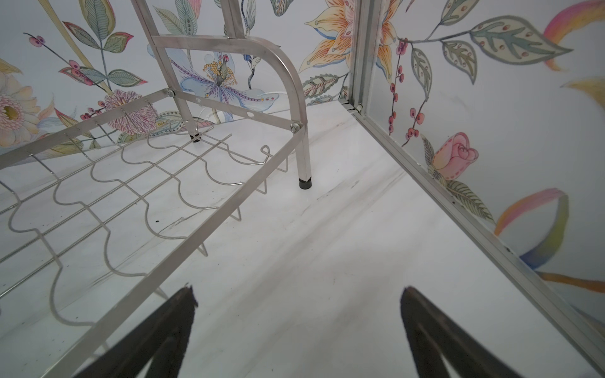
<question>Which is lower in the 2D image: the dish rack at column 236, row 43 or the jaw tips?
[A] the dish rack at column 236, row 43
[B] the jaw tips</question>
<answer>B</answer>
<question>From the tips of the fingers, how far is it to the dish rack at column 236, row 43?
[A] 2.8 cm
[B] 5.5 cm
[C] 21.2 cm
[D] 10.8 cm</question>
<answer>C</answer>
